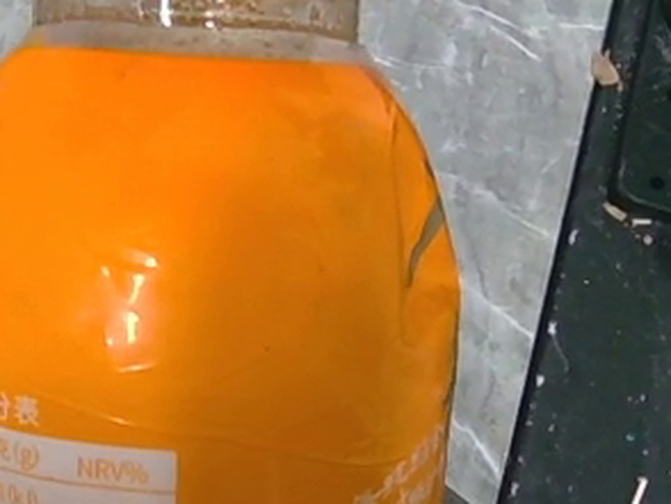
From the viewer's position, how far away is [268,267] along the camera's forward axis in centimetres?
7.8

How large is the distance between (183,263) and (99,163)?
1.2cm

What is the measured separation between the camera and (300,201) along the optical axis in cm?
8.0

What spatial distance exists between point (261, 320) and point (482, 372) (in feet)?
0.856

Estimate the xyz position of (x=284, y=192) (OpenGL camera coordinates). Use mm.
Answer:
(-5, 5, -80)

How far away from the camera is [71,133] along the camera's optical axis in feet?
0.263

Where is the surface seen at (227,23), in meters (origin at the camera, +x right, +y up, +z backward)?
(-0.010, 0.020, -0.083)

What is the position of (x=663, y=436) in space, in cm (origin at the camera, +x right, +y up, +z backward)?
(11.5, -6.6, -32.6)

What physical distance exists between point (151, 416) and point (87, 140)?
25 millimetres

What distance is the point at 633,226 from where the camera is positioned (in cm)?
35.8

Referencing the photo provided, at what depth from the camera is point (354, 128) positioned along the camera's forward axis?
0.086 meters

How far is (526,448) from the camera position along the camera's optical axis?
1.046 ft

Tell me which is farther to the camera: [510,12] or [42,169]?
[510,12]

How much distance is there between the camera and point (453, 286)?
0.097 meters

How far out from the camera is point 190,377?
7.5 centimetres

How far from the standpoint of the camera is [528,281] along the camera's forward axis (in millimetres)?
345

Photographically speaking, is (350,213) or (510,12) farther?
(510,12)

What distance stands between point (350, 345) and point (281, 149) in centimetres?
1.8

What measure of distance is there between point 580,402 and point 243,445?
0.271 metres
